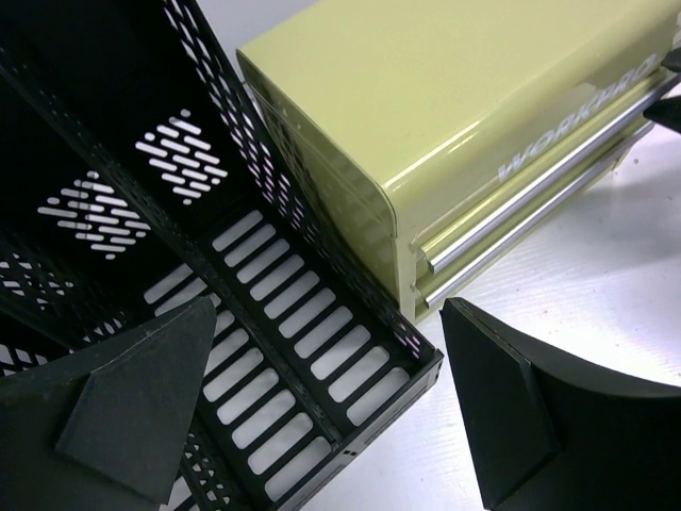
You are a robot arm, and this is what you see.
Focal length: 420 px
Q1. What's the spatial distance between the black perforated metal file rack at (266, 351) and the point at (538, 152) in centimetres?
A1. Best guess: 24.9 cm.

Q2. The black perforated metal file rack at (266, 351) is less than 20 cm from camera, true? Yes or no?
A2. no

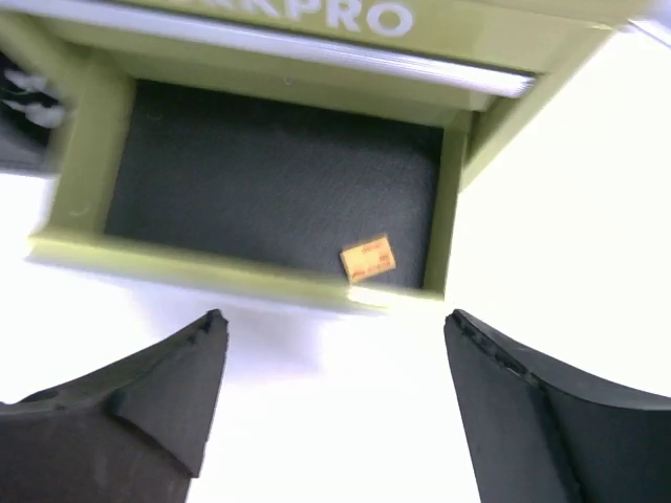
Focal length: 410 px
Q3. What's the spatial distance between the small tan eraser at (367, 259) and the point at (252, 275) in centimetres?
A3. Best guess: 8.6 cm.

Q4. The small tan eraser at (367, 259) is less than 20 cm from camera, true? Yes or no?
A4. no

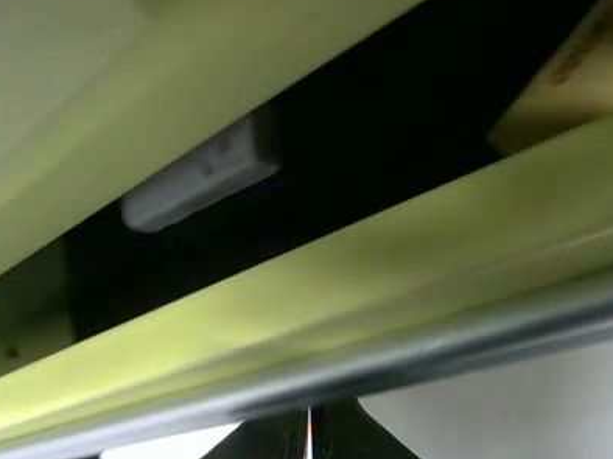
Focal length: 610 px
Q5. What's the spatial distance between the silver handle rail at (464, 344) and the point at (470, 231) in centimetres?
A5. Best guess: 1.4 cm.

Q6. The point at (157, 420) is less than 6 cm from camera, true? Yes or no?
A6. no

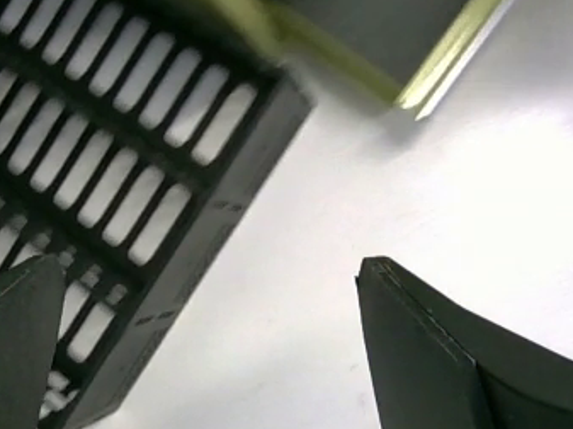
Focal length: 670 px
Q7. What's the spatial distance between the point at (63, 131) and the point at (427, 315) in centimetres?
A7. Best guess: 41.2 cm.

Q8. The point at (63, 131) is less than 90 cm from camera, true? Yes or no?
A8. yes

